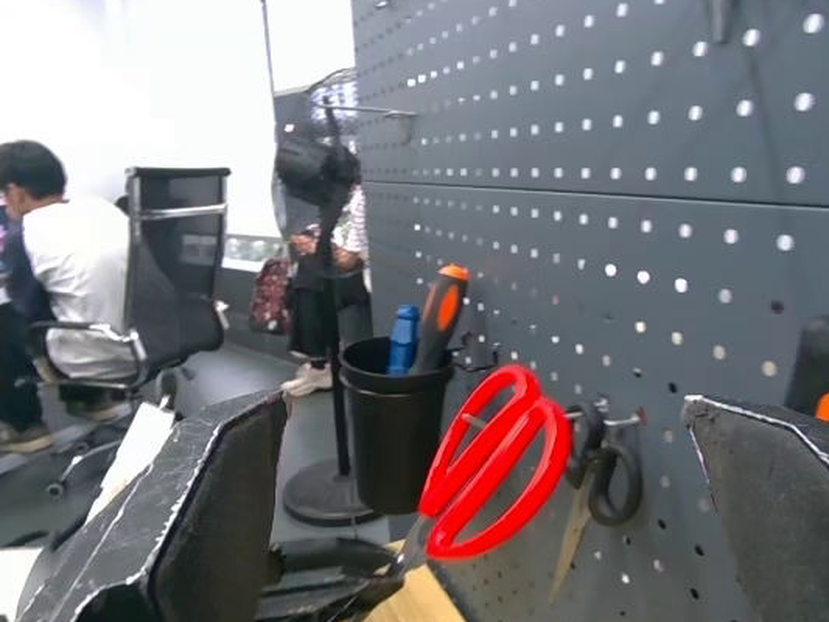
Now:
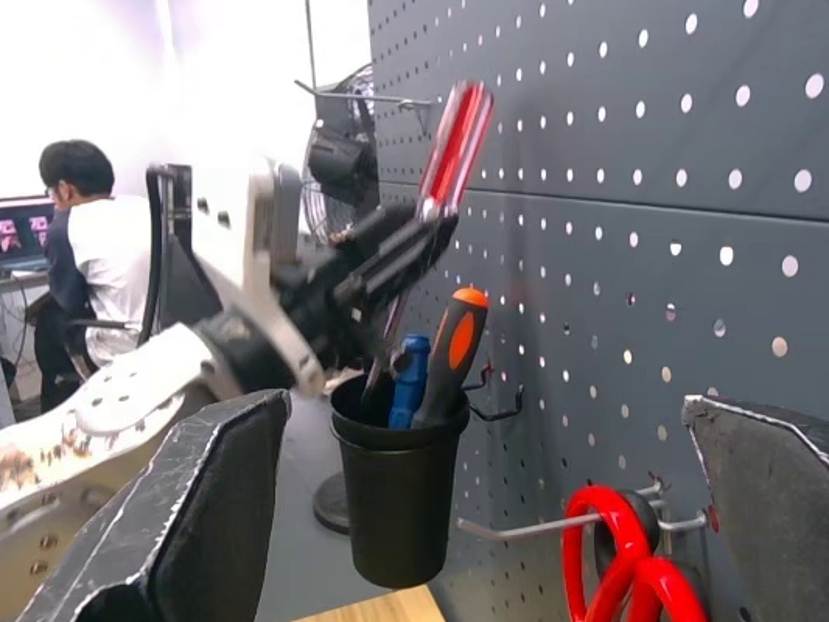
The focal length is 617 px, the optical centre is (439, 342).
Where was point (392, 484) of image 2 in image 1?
[394, 425]
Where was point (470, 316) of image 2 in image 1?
[454, 288]
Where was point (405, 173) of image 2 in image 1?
[388, 173]
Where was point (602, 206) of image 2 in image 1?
[561, 194]
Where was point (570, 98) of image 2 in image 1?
[535, 113]
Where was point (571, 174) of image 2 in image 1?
[537, 171]
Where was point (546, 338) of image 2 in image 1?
[518, 300]
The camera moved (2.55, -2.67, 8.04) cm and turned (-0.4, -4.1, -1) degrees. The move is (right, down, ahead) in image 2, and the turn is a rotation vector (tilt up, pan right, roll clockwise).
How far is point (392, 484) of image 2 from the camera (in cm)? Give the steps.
Same point in image 1: (394, 425)
Lens distortion: small
Corrected for the turn = (394, 425) rotated by (0.4, 4.1, 1) degrees = (437, 420)
Shift in y = 420 - 484 = -64 px
Pixels from centre = 420 - 342 = 78 px
Depth = (focal length × move down - pixels from centre × move ahead) / shift = (617 × (-2.67) - 78 × 8.04) / (-64) = (-1647.39 - 627.12) / (-64) = -2274.51 / (-64) = 35.5 cm
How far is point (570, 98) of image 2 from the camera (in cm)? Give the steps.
Same point in image 1: (535, 113)
Lens distortion: small
Corrected for the turn = (535, 113) rotated by (0.4, 4.1, 1) degrees = (585, 107)
Shift in x = 585 - 570 = 15 px
Pixels from centre = 585 - 439 = 146 px
Depth = (focal length × move right - pixels from centre × move ahead) / shift = (617 × 2.55 - 146 × 8.04) / 15 = (1573.35 - 1173.84) / 15 = 399.51 / 15 = 26.6 cm
